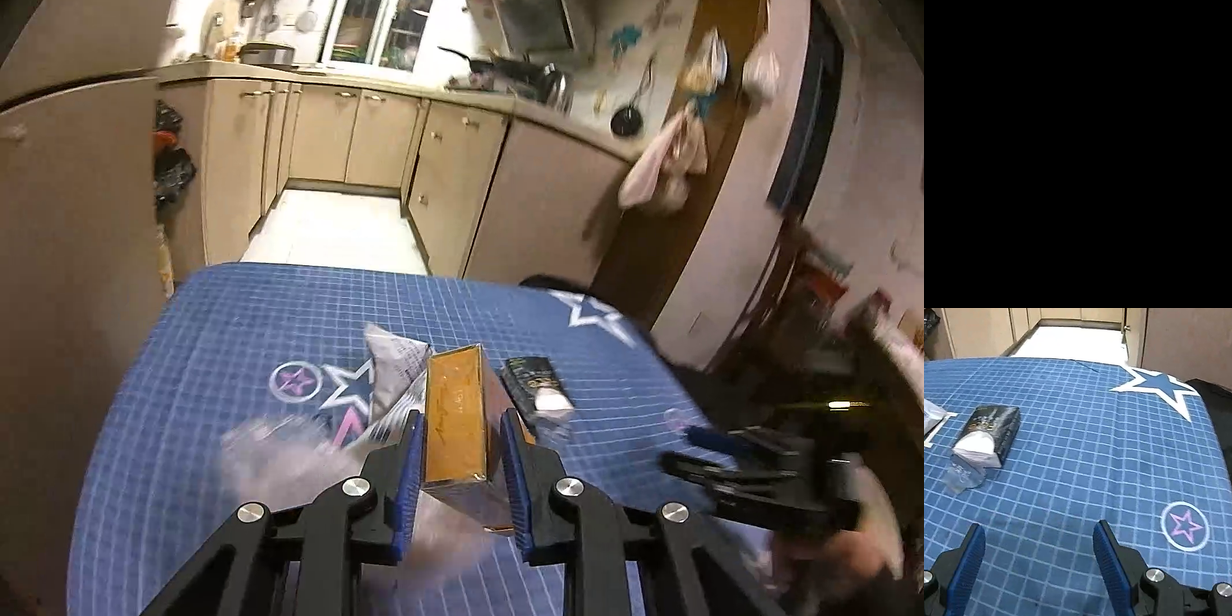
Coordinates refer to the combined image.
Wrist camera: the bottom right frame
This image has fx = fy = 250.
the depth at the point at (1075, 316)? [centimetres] 209.8 centimetres
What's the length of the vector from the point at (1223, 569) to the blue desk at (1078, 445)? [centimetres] 16.2 centimetres
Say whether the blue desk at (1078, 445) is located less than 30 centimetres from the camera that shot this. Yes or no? yes
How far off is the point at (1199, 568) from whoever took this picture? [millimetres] 146 millimetres
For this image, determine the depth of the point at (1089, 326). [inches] 84.0 inches
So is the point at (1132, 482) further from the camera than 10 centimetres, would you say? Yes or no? yes
